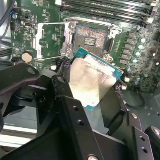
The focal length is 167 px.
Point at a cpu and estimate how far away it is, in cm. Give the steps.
Location: (90, 80)
Endpoints: (70, 69), (107, 91)
Span in pixels = √((107 − 70)² + (91 − 69)²) = 43 px
Real span ≈ 3.8 cm
Distance = focal length × real span ÷ span in pixels = 167 × 3.8 ÷ 43 = 14.8 cm
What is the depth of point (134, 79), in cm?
34.7
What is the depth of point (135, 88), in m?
0.36
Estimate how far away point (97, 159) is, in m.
0.07
